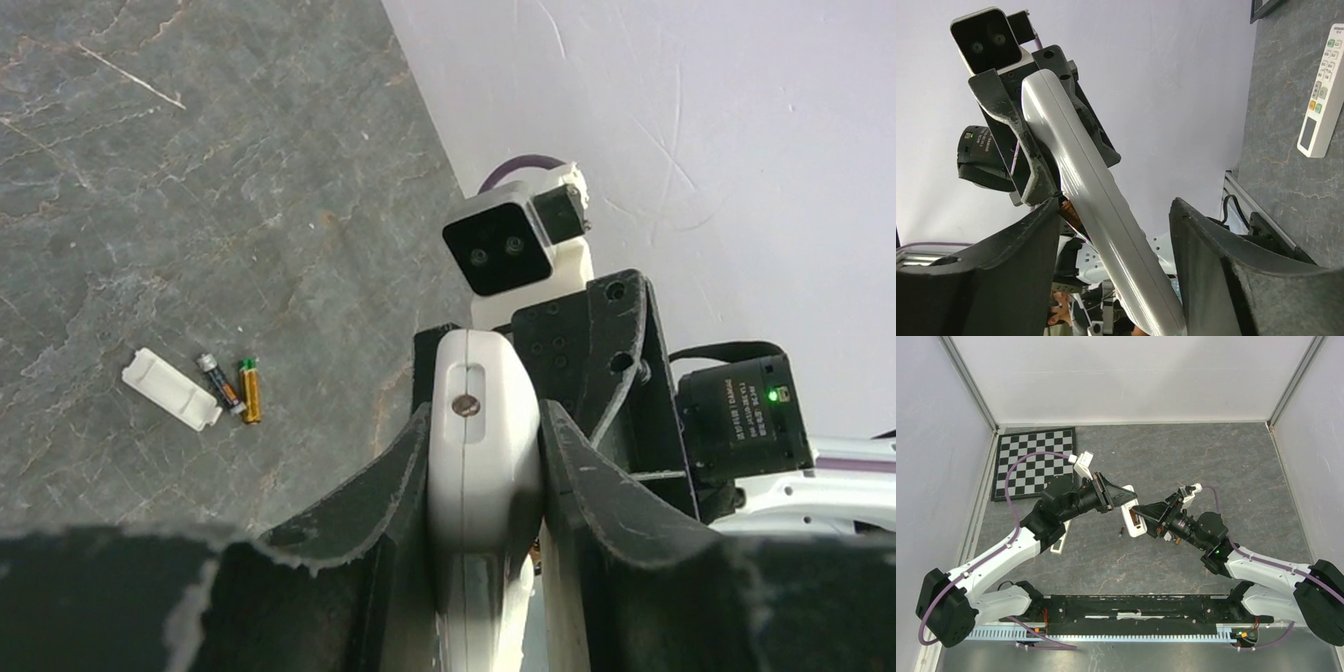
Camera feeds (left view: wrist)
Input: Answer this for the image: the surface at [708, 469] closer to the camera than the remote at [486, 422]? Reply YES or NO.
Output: NO
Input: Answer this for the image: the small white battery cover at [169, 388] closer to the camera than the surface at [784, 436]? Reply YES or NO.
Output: NO
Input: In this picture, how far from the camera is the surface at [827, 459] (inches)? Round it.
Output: 15 in
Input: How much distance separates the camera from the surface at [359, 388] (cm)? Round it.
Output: 50 cm
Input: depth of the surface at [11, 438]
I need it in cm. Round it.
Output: 30 cm
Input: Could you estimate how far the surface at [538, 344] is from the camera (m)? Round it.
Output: 0.25 m
